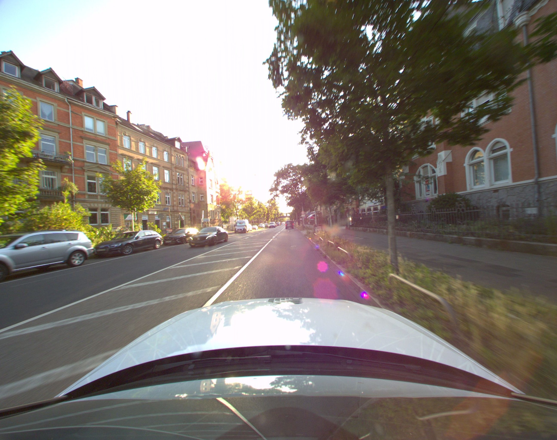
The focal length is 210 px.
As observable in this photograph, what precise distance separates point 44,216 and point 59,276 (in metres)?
10.1

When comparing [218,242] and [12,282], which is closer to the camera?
[12,282]

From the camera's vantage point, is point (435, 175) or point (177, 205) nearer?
point (435, 175)

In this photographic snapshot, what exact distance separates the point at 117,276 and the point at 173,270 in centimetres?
163

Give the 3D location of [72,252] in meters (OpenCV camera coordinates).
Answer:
(-9.35, 1.50, 9.28)

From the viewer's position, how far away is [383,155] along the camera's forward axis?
434 centimetres

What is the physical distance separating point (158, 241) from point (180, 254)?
5.77 meters

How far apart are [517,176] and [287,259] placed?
1332 cm

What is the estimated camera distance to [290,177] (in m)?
34.9

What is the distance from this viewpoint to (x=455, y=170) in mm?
15304

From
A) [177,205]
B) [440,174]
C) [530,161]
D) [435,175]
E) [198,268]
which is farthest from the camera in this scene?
[177,205]

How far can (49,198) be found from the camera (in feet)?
69.8

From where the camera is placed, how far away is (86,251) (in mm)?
9890

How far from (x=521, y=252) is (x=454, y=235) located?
2796mm

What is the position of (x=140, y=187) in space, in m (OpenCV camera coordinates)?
(-10.84, -2.32, 15.91)

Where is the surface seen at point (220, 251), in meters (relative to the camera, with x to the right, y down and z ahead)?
(-3.49, 1.80, 11.69)

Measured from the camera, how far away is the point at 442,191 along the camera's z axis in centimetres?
1583

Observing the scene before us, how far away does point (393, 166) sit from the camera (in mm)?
5136

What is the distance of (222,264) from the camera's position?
7.79 metres

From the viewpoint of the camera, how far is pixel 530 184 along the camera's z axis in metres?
10.7

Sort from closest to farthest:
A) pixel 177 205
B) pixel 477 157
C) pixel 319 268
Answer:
pixel 319 268 → pixel 477 157 → pixel 177 205

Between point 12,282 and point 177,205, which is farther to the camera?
point 177,205

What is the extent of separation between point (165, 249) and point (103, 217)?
19318mm
